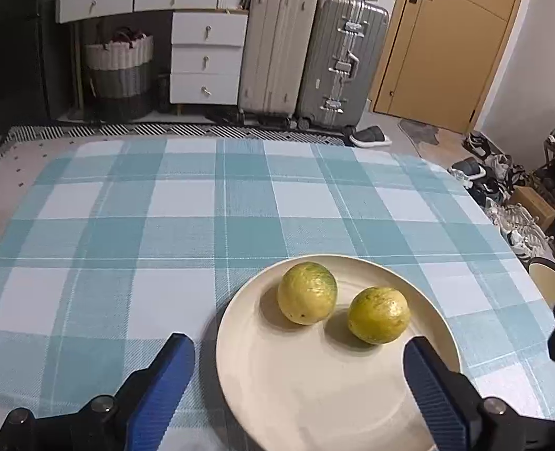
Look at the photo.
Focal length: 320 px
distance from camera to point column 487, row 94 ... 1.96 meters
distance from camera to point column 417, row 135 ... 1.95 meters
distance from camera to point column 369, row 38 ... 1.32 meters
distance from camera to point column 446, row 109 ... 2.11 meters
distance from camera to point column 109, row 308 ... 0.25 meters
